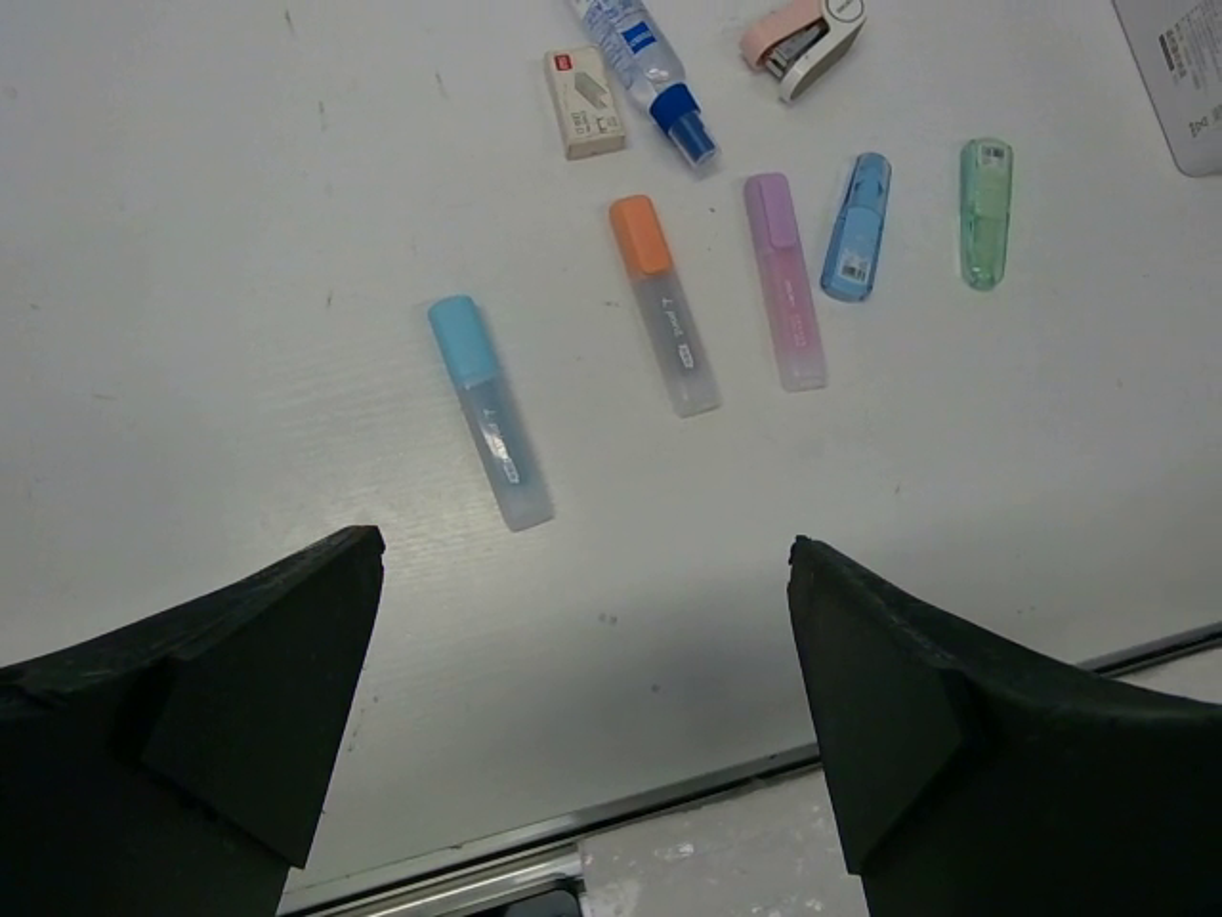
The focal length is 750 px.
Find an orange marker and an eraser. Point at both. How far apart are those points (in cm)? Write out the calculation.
Orange marker: pixel (684, 367), depth ≈ 38.0 cm
Eraser: pixel (587, 113), depth ≈ 38.7 cm
Gap across the image ≈ 14.2 cm
Depth gap = 38.7 − 38.0 = 0.7 cm
Distance = √(gap across the image² + depth gap²) = √(14.2² + 0.7²) = 14.2 cm
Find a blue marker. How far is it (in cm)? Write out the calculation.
Pixel: (461, 333)
Edges: (447, 298), (532, 523)
Apparent span = √((532 − 447)² + (523 − 298)²) = 241 px
True span ≈ 11.7 cm
Distance from the camera = focal length × true span ÷ apparent span = 750 × 11.7 ÷ 241 = 36.4 cm
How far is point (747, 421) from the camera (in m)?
0.39
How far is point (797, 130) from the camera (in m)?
0.41
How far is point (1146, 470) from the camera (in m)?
0.40
